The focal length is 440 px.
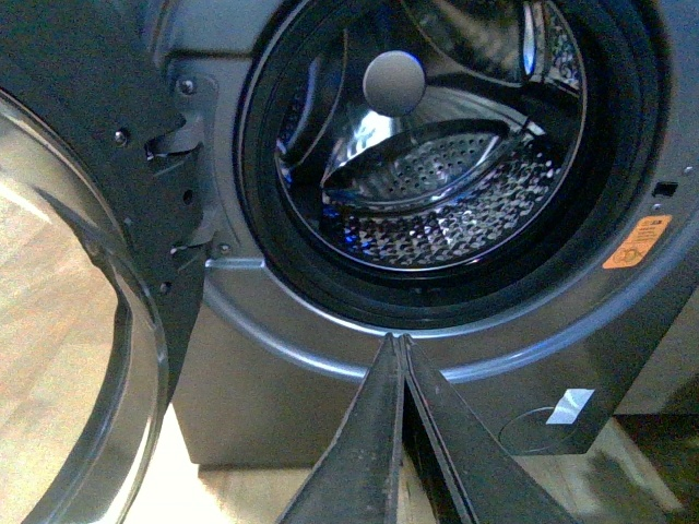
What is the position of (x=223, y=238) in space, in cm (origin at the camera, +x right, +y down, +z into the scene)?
(-11.9, -2.8, 41.3)

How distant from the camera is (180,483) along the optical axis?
2.092 ft

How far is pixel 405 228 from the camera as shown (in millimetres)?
835

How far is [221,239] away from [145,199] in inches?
4.69

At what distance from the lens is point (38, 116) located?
0.706ft

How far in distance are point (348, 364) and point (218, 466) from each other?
0.306 meters

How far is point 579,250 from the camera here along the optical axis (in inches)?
17.67

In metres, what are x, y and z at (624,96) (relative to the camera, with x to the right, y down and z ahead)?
(0.232, -0.145, 0.364)

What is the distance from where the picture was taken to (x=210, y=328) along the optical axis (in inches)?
18.50

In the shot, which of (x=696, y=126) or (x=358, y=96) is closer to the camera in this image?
(x=696, y=126)

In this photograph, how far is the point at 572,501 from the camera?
2.085 ft

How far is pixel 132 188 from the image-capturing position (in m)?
0.284

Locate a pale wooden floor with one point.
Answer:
(55, 272)

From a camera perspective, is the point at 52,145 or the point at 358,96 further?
the point at 358,96

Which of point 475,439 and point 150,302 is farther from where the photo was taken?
point 150,302

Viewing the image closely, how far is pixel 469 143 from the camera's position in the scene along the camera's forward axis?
83.1cm

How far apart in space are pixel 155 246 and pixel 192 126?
97mm

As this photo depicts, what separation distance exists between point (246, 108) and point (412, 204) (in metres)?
0.575
